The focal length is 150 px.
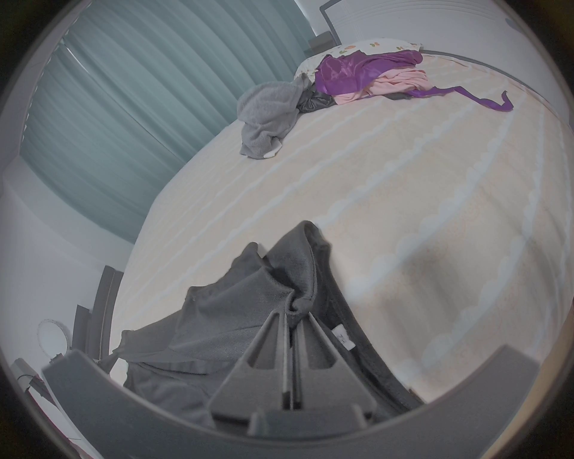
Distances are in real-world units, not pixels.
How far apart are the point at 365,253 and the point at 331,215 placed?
0.186 ft

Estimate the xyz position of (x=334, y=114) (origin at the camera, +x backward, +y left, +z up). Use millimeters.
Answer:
(-279, -103, 247)

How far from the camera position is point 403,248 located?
111 mm

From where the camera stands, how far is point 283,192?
0.222 metres

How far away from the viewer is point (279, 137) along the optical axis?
0.323 meters

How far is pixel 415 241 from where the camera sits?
0.354 feet

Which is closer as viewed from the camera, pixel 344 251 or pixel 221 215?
pixel 344 251

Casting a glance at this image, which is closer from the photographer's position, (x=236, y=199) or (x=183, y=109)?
(x=236, y=199)

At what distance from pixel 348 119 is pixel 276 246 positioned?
276 mm

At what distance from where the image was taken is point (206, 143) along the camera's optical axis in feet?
4.156

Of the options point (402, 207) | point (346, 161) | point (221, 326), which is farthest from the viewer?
point (346, 161)

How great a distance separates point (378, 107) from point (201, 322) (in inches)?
18.04

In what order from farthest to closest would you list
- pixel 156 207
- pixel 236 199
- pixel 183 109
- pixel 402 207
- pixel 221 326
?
pixel 183 109 → pixel 156 207 → pixel 236 199 → pixel 221 326 → pixel 402 207

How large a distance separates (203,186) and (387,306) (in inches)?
19.93

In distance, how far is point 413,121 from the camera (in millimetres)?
166

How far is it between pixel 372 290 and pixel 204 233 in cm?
28.7

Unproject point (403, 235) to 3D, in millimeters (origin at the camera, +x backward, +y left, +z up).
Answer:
(-116, -102, -5)

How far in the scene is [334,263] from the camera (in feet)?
0.449

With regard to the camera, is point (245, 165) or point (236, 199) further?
point (245, 165)

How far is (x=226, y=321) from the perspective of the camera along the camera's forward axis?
0.499 ft

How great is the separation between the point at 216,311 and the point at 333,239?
0.157m

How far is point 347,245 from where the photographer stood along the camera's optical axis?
5.47 inches

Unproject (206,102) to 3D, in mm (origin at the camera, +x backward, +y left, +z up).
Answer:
(-1006, 688, 1092)
